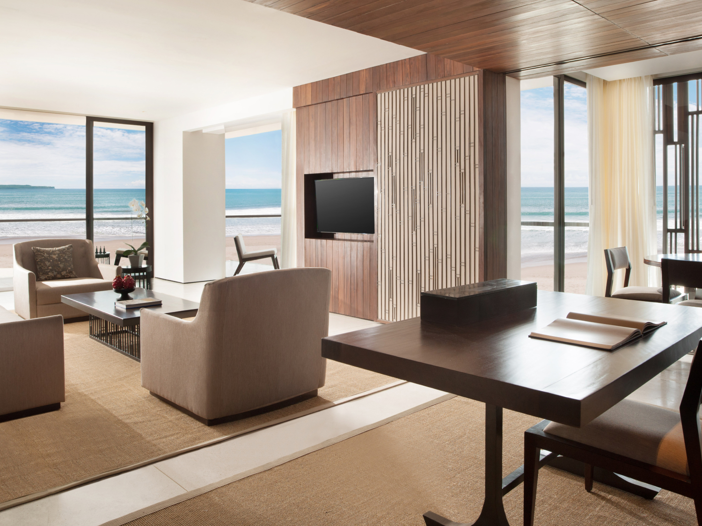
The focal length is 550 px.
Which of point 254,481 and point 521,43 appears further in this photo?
point 521,43

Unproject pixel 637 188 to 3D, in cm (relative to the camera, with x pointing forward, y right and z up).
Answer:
(549, 290, 75)

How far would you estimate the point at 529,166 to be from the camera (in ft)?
60.5

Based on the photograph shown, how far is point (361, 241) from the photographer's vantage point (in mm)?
5515

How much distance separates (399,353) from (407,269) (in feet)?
12.0

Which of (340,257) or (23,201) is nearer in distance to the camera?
(340,257)

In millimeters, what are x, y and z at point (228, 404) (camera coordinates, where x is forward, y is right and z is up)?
(2741, -613, -708)

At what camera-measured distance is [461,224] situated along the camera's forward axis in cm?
451

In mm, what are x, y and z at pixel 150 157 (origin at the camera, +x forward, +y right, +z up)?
(8779, -3203, 1694)

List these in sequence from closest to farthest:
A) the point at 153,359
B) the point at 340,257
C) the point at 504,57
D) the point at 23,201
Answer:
the point at 153,359 → the point at 504,57 → the point at 340,257 → the point at 23,201

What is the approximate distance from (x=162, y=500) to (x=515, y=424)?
166 cm

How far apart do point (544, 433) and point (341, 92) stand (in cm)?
461

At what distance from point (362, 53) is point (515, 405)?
13.7 feet

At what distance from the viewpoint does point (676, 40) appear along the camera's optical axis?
3.37 metres

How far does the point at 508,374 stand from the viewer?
1190 mm

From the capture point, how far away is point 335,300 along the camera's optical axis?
585 cm

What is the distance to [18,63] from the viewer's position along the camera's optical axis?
16.9ft

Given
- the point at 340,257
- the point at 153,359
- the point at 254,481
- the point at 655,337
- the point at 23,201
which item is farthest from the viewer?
the point at 23,201

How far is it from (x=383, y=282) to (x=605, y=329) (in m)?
3.73

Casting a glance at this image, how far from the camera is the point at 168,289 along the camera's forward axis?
7.53 metres

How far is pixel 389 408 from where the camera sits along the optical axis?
9.78 ft

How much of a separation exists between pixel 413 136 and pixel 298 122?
179 centimetres
